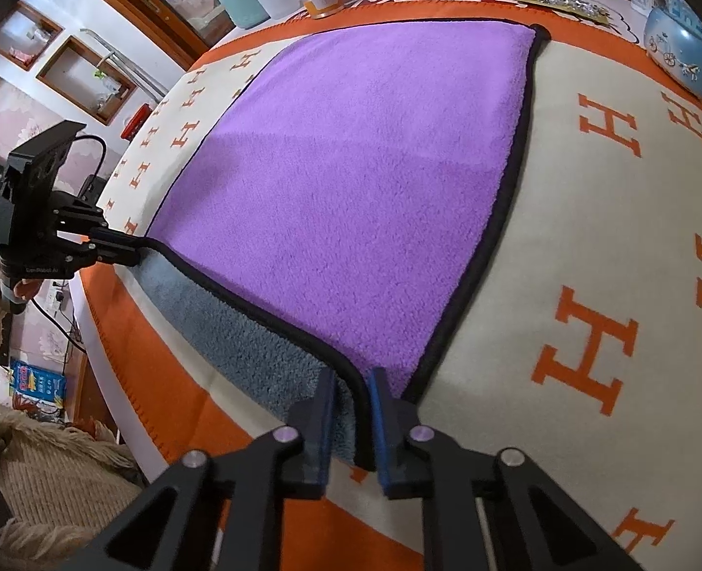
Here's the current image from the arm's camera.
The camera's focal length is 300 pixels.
The camera's distance to the spot at pixel 476,492 comes out to 5.9 cm.
The spot at pixel 531,254 appears at a camera distance of 11.9 cm.
The range from the camera to the spot at pixel 407,447 is 7.3 cm.
